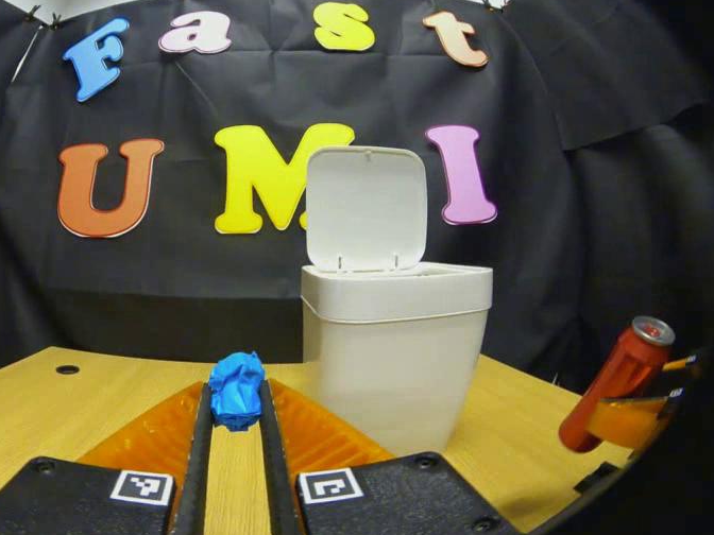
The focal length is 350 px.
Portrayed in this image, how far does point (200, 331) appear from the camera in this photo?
0.661 metres

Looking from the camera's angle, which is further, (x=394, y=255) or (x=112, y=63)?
(x=112, y=63)

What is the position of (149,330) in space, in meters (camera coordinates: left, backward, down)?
(0.439, -0.627, 0.168)

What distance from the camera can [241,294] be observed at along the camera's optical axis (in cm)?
68.7

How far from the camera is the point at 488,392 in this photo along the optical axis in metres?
0.559

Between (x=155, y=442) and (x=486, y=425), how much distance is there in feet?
1.629

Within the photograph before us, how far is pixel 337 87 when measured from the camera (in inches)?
31.45

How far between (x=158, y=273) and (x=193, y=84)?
55.8cm

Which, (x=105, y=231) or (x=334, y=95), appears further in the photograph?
(x=334, y=95)

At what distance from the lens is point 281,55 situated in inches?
29.32

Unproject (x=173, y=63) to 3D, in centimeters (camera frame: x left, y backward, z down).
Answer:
(44.2, -65.8, -63.4)

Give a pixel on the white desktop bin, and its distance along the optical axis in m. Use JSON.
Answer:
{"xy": [395, 351], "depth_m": 0.296}

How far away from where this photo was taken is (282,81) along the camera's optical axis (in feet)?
2.439

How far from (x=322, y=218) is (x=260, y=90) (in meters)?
0.534

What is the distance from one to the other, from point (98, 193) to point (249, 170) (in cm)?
37.2

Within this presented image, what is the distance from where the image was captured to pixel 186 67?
0.663m

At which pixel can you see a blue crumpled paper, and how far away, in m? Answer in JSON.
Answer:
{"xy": [237, 389], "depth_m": 0.129}

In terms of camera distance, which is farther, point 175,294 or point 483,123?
point 483,123

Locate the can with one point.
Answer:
(617,380)

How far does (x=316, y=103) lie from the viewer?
78.0 cm
